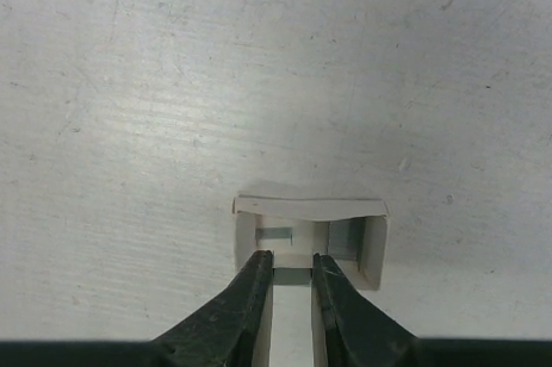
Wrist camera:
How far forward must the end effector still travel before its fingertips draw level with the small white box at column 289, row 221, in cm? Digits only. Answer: 2.2
